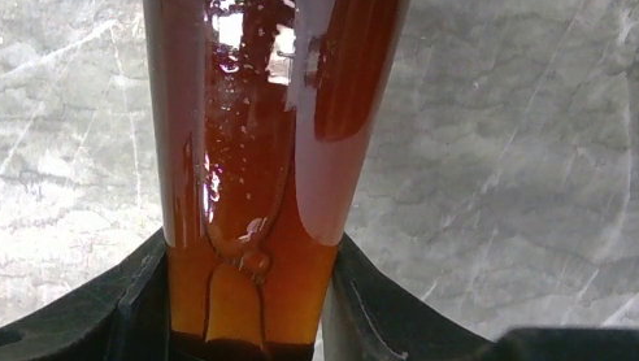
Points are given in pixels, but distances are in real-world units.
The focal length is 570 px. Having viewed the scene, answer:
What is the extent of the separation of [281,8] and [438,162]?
0.386 ft

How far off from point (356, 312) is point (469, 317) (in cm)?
13.8

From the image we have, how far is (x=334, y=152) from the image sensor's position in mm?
110

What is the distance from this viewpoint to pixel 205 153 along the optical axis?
0.106 m

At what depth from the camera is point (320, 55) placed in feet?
0.329

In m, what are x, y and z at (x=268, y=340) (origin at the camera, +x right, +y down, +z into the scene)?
(-0.011, 0.034, 0.119)

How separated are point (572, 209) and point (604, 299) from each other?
0.115ft

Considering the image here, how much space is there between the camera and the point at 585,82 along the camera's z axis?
7.63 inches

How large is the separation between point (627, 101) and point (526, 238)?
0.056 metres

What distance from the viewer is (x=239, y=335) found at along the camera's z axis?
117 millimetres

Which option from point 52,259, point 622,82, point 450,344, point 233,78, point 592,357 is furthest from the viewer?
point 52,259

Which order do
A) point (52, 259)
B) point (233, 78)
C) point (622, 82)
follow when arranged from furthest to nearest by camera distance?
point (52, 259) → point (622, 82) → point (233, 78)

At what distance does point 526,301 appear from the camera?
0.210 metres

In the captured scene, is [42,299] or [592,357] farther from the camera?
[42,299]

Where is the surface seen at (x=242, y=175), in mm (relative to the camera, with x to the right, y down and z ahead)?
(-15, -1, 106)

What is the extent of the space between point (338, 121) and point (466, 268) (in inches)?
4.73

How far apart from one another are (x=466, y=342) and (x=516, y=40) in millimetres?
142

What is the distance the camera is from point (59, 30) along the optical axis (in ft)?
0.652

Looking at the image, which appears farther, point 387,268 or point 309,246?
point 387,268

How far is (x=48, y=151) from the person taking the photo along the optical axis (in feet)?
0.682

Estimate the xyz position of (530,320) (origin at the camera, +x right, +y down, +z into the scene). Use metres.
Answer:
(0.075, 0.050, 0.210)

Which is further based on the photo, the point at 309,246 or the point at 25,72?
the point at 25,72

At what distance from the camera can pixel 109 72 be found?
0.659ft
